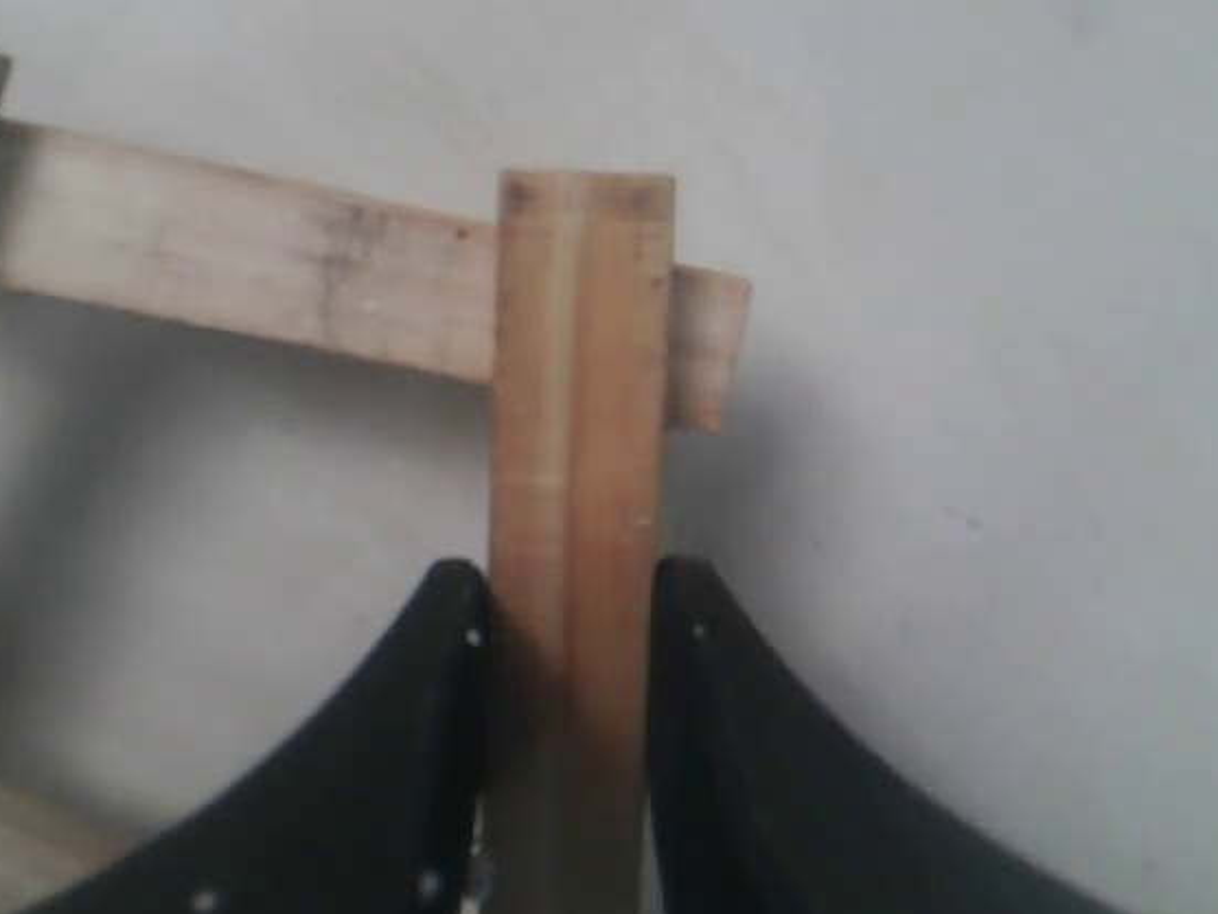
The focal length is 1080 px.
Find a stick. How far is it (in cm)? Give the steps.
Position in the image: (588, 237)
Edge pixels: (492, 547), (654, 555)
Size in the image = sqrt((654 - 492)^2 + (555 - 547)^2) = 162 px
Actual size ≈ 1.5 cm
Distance from the camera = focal length * actual size / size in the image = 1080 * 1.5 / 162 = 10.0 cm
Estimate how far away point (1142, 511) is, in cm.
15.8
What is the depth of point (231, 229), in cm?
10.5
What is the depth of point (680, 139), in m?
0.152
